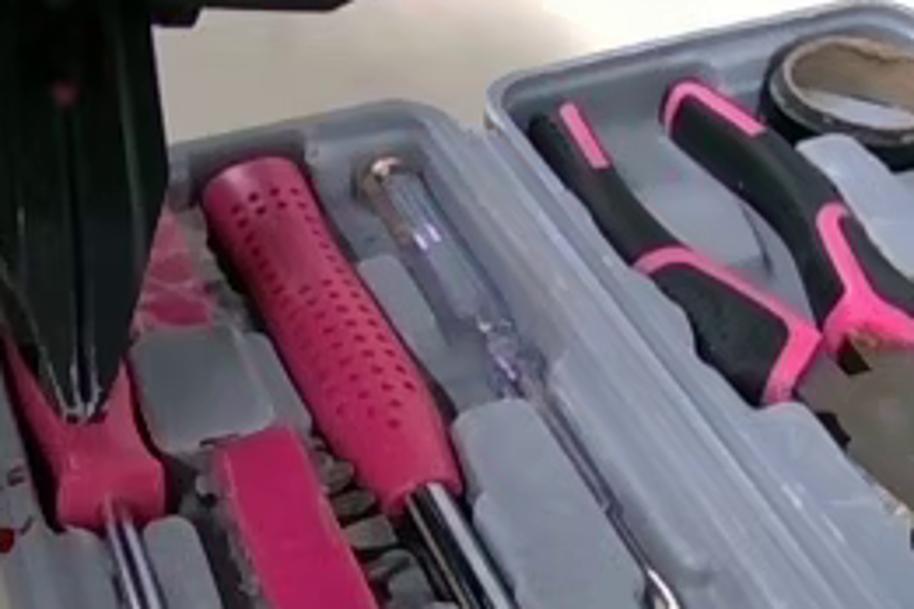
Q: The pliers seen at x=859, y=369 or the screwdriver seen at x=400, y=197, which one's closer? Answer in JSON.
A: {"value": "pliers"}
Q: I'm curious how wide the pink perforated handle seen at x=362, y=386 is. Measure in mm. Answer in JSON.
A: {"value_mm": 22}
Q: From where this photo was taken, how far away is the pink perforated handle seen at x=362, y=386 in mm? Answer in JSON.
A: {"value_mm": 251}
